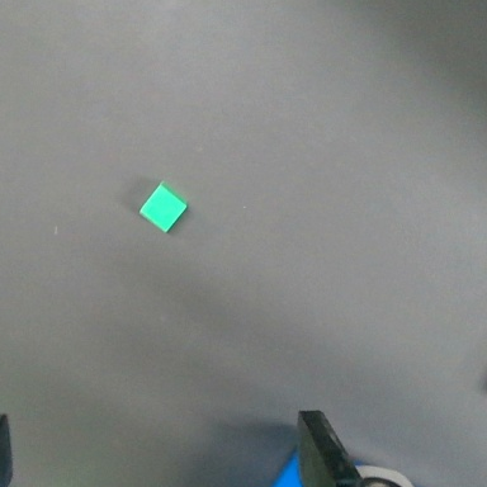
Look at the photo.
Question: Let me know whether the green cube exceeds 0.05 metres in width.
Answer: no

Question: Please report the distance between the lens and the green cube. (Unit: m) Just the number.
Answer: 0.538

